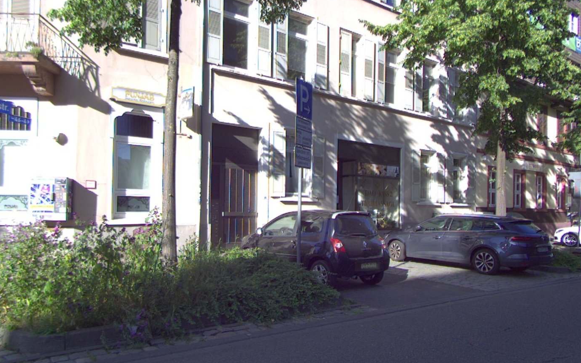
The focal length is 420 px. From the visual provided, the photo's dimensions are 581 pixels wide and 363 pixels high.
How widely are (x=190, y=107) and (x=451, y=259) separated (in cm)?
882

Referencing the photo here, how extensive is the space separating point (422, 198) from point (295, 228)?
1376 cm

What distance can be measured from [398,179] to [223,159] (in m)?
8.57

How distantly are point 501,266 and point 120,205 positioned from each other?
10482 millimetres

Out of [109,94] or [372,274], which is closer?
[372,274]

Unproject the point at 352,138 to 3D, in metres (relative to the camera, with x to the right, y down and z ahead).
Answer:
(2.40, -1.62, 16.86)

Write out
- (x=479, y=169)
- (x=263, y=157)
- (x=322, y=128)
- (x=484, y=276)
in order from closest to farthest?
(x=484, y=276) < (x=263, y=157) < (x=322, y=128) < (x=479, y=169)

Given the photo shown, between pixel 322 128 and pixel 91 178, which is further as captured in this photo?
pixel 322 128

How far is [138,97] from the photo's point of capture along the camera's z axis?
11.2m

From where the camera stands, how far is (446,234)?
11.8m

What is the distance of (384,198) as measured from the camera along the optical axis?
19.1 metres

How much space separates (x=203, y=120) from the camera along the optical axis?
1253cm

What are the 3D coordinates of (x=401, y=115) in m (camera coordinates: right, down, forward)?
(4.75, -2.71, 18.65)

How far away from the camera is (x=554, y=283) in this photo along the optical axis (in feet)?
30.7

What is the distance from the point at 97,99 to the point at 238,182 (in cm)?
498

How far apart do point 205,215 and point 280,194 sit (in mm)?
2888

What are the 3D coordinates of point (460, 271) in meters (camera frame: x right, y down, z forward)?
(4.13, 2.13, 10.51)

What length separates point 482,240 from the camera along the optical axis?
35.9ft

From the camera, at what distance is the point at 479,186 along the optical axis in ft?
74.2

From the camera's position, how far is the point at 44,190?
966cm

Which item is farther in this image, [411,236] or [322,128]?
[322,128]

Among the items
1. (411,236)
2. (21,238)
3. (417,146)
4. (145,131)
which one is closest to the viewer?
(21,238)

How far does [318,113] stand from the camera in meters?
15.6
